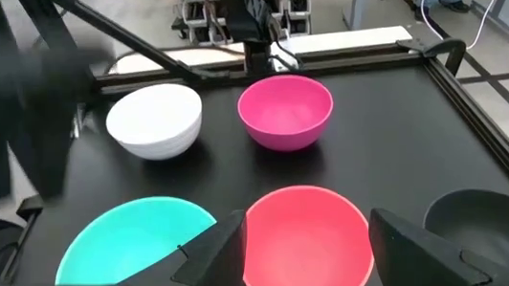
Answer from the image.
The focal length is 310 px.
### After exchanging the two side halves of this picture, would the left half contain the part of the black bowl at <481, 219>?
yes

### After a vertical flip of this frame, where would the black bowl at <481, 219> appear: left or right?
right

